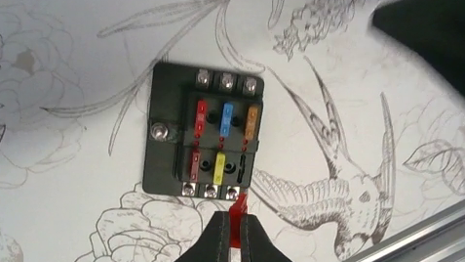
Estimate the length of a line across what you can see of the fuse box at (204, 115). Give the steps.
True span ≈ 8.4 cm
Edges: (195, 196), (210, 68)
Apparent span = √((210 - 195)² + (196 - 68)²) = 129 px
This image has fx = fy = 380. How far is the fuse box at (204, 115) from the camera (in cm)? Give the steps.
Distance from the camera = focal length × true span / apparent span = 380 × 8.4 / 129 = 24.7 cm
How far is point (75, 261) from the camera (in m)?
0.263
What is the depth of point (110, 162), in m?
0.249
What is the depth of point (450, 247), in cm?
31.8
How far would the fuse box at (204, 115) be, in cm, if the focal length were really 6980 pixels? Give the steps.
Distance from the camera = focal length × true span / apparent span = 6980 × 8.4 / 129 = 454.5 cm
